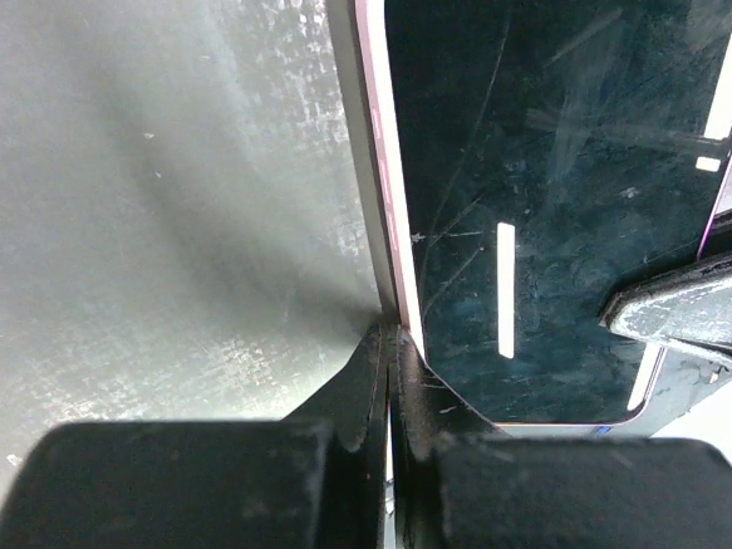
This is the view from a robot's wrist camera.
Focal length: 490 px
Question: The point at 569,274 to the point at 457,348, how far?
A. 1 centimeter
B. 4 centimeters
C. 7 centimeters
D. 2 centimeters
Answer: B

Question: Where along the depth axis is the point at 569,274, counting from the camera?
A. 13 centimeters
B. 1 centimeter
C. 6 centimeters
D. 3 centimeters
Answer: A

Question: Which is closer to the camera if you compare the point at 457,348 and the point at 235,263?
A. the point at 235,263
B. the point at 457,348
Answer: A

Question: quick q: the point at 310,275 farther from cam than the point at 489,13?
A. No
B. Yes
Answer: B

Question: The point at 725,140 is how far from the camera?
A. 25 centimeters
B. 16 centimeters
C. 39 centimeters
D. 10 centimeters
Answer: D

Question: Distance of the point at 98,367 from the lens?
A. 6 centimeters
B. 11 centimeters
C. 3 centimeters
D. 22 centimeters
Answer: B

